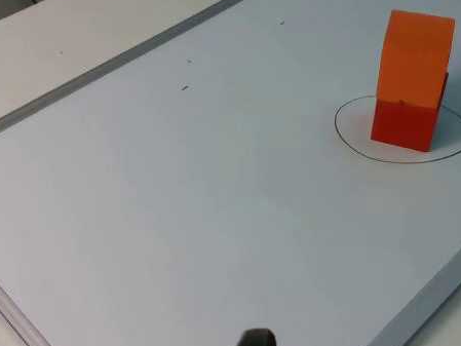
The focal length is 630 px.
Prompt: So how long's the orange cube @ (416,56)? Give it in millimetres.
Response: 111 mm

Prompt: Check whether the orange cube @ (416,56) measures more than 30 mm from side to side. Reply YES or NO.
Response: YES

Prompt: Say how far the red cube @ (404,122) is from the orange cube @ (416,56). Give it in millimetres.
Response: 64 mm

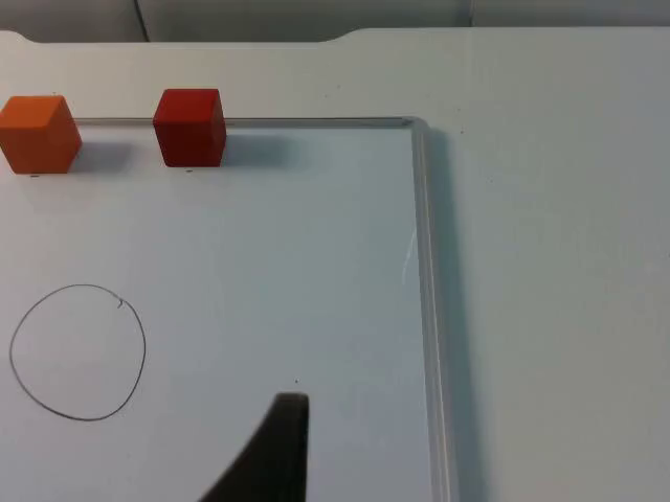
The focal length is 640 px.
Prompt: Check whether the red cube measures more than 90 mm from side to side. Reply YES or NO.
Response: NO

